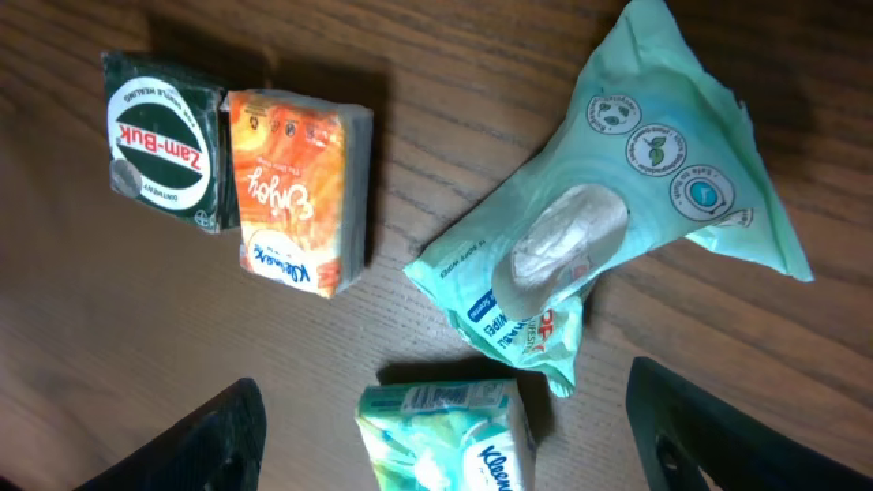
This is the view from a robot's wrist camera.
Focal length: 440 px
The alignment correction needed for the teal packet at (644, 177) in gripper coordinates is 54 millimeters to the right and 40 millimeters up.
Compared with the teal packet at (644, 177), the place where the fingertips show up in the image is lower.
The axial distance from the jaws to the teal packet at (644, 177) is 38 millimeters.
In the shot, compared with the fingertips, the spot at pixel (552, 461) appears lower.
